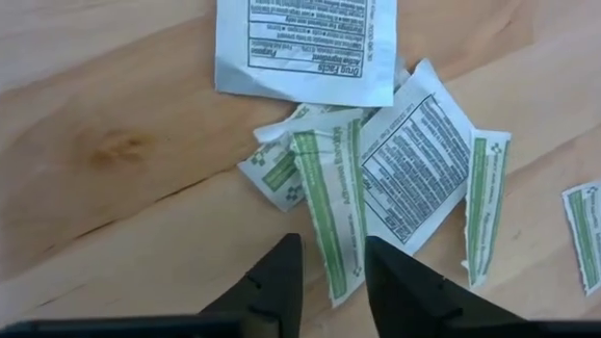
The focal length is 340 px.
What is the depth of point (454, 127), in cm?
11.9
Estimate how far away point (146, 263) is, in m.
0.10
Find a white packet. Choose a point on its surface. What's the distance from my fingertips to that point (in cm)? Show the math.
Where the fingertips would meet: at (338, 249), depth ≈ 11.0 cm
White packet: at (306, 51), depth ≈ 9.6 cm
Ahead = object depth − fingertip depth = 9.6 − 11.0 = -1.4 cm
Right of the fingertips ≈ -1.0 cm
Down from the fingertips ≈ -5.9 cm
Straight-line distance = √(ahead² + right² + down²) = √((-1.4)² + (-1.0)² + (-5.9)²) = 6.1 cm
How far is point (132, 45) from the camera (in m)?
0.08
